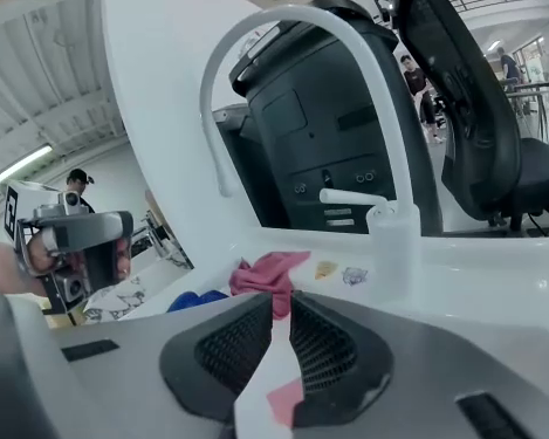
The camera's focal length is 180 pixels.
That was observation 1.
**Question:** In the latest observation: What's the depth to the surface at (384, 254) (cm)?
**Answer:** About 17.0 cm from the camera.

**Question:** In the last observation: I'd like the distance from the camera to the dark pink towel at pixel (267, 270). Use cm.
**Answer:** Roughly 35.5 cm.

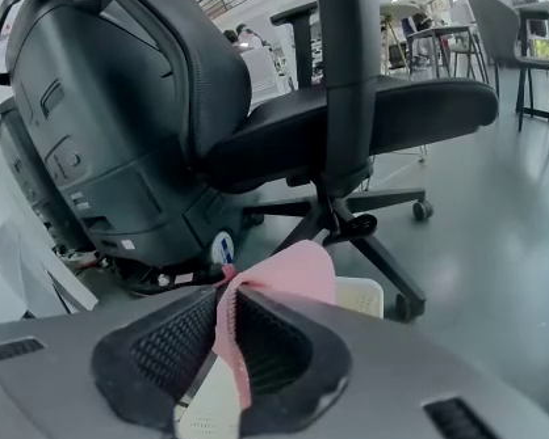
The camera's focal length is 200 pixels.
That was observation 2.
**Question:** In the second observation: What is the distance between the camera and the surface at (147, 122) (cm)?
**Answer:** It's 38.1 cm away.

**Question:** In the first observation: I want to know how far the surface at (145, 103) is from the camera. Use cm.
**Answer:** Roughly 35.9 cm from the viewpoint.

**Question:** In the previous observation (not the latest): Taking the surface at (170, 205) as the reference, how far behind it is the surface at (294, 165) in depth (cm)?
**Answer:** Close to 15.6 cm.

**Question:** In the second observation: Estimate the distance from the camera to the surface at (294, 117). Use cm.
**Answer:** Roughly 23.1 cm from the viewpoint.

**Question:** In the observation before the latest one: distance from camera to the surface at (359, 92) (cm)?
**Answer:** Close to 35.0 cm.

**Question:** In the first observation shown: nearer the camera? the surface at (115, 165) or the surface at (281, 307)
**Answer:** That's the surface at (281, 307).

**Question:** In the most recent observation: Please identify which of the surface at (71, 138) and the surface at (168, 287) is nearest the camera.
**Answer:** The surface at (71, 138) is the nearer one.

